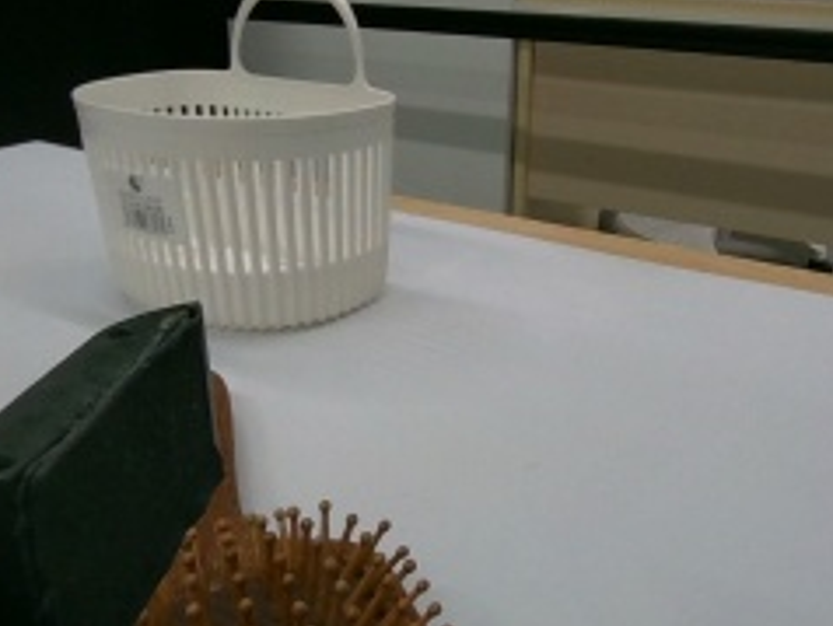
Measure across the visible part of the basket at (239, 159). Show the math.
Actual span ≈ 13.9 cm
Opposite edges: (97, 191), (391, 126)
Apparent span = √((391 - 97)² + (191 - 126)²) = 301 px
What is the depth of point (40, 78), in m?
1.51
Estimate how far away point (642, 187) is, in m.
1.52
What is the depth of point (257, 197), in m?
0.33
